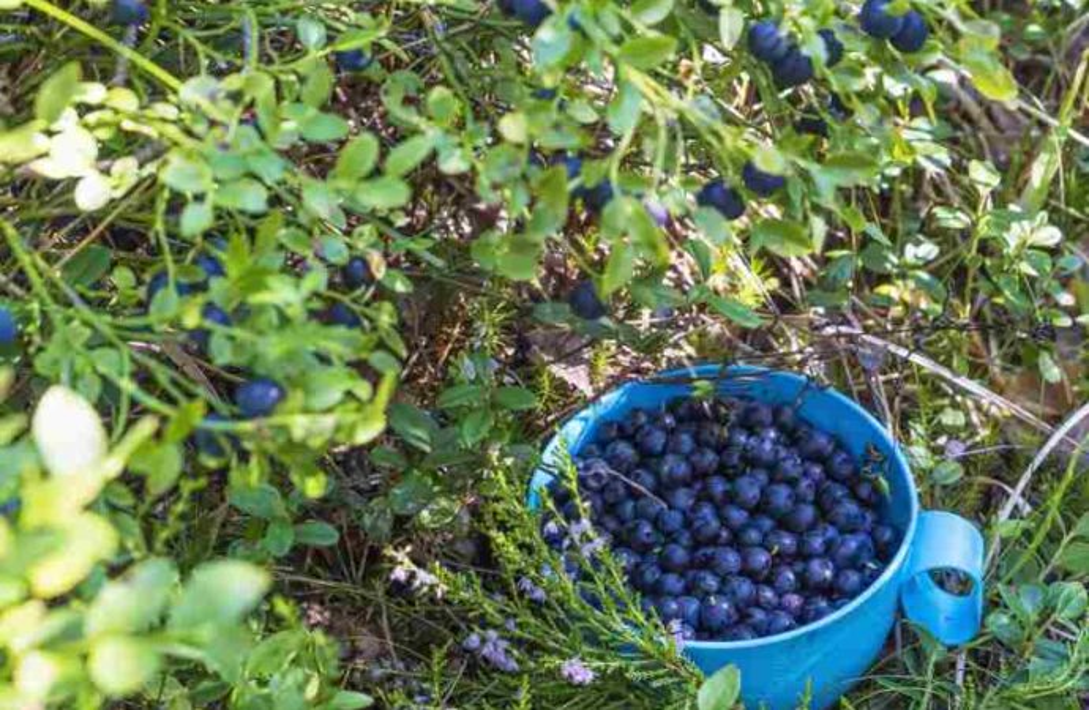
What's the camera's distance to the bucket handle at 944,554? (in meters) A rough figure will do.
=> 0.67 meters
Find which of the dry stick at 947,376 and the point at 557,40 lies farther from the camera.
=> The dry stick at 947,376
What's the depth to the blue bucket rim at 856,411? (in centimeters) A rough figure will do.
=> 71 centimeters
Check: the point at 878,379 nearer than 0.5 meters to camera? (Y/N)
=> N
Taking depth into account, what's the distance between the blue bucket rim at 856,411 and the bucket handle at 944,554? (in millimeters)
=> 62 millimeters
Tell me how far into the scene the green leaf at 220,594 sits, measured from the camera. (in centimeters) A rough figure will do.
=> 43 centimeters
